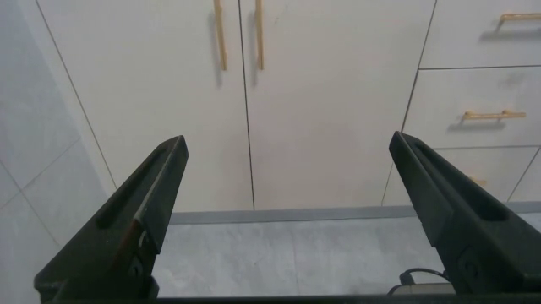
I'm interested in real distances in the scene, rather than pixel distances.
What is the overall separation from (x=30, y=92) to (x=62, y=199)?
0.782 ft

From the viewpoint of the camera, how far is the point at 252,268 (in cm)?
83.9

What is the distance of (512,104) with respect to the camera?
672mm

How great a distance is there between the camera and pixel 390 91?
640 mm

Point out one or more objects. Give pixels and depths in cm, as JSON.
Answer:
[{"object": "cream double cabinet doors", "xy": [245, 100], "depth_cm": 64.0}, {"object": "grey tiled floor", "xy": [287, 252], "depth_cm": 87.6}]

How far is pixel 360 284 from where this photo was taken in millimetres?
802

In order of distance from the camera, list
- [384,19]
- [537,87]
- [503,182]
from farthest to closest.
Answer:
1. [503,182]
2. [537,87]
3. [384,19]

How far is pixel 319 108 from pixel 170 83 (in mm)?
344

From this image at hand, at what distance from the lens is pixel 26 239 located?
1.717ft

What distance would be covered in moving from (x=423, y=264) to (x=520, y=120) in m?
0.486

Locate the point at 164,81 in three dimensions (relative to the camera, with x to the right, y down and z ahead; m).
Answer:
(-0.232, -0.162, 0.603)

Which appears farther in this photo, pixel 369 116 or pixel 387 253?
pixel 387 253

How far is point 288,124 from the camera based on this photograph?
2.238 ft

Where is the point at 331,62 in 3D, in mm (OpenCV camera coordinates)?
(132, -201, 593)

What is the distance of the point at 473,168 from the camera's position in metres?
0.792

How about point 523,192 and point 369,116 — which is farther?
point 523,192

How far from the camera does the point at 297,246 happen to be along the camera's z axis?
89.3cm

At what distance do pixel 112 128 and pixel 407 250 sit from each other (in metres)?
0.930
